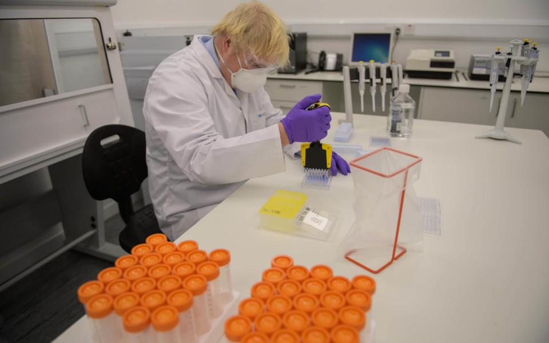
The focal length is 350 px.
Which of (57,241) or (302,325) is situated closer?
(302,325)

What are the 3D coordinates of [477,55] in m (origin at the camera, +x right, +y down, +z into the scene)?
(1.55, -0.88, 2.67)

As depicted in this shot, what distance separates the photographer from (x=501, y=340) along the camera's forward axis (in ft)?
2.07

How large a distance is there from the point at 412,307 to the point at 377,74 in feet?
4.39

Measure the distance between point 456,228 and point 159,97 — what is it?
3.25ft

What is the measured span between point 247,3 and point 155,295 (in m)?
1.05

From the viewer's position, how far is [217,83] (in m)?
1.33

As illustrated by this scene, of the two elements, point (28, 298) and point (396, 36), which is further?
point (396, 36)

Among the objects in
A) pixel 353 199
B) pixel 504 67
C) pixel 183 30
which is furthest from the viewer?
pixel 183 30

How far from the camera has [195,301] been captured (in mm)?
572

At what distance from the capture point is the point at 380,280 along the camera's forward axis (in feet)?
2.53

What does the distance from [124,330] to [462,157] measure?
135 cm

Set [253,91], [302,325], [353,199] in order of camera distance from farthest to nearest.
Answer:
[253,91]
[353,199]
[302,325]

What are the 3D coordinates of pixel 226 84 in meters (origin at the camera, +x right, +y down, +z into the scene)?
(-0.19, -0.33, 1.34)

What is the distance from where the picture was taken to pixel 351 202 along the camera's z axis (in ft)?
3.56

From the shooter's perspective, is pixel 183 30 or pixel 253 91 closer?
pixel 253 91

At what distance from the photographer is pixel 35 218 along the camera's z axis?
1.98m

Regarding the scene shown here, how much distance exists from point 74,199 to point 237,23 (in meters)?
1.52

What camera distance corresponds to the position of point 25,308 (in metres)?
1.75

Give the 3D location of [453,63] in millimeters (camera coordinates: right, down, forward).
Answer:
(1355, -822, 2660)

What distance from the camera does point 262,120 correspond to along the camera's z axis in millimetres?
1573

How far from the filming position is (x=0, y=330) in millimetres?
1625

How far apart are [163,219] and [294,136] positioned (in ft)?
1.94
